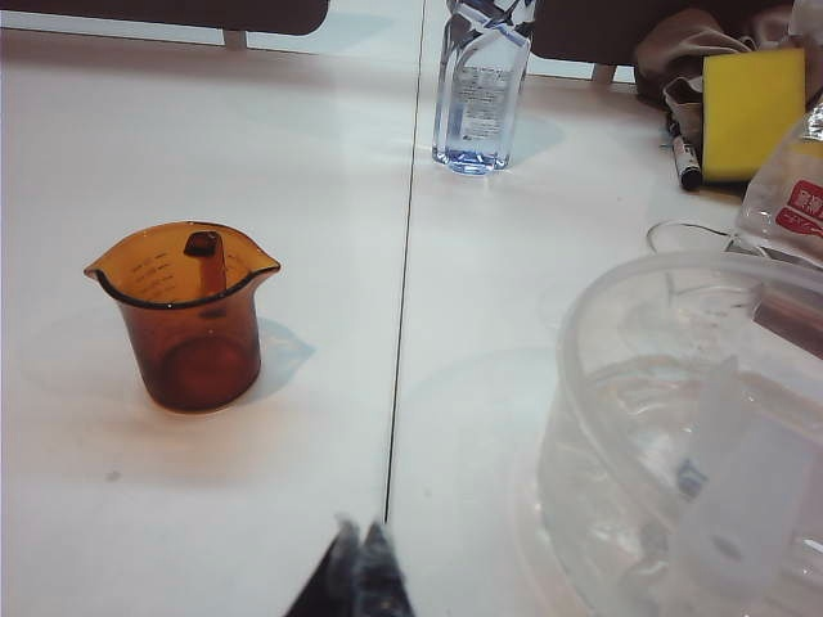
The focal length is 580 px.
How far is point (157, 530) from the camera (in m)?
0.208
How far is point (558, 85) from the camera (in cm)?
63.1
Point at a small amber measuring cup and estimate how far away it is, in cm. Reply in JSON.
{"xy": [181, 279], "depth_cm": 25.9}
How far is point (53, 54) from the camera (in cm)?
58.2
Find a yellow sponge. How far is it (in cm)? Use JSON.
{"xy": [752, 90], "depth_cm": 44.6}
